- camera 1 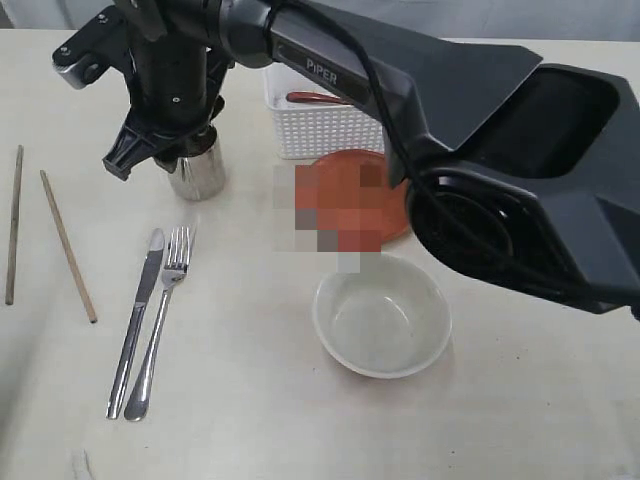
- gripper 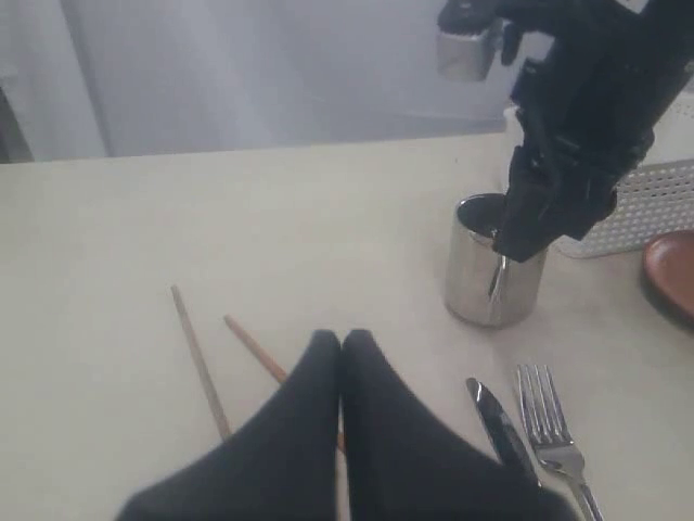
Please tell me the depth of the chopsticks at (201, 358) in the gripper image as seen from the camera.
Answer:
That's 371 mm.
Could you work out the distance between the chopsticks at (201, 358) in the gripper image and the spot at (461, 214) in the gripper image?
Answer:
Approximately 211 mm.
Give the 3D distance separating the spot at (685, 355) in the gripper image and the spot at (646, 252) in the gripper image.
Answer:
Somewhere around 104 mm.
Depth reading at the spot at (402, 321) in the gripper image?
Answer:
It's 401 mm away.
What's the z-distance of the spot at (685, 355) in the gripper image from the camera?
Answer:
The camera is 371 mm from the spot at (685, 355) in the gripper image.
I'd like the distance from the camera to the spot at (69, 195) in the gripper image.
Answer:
567 mm, roughly.
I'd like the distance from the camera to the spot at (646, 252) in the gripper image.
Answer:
Roughly 447 mm from the viewpoint.
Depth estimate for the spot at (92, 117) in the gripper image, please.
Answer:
Approximately 847 mm.
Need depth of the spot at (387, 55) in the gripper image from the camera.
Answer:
It's roughly 821 mm from the lens.
